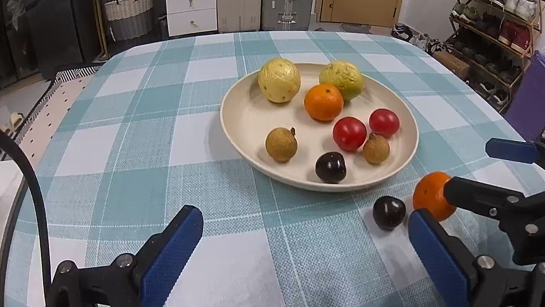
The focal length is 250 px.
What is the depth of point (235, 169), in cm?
24.0
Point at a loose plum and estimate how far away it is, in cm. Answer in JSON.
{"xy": [388, 213], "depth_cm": 19.7}
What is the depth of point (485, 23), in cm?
140.7
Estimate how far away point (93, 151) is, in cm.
21.9
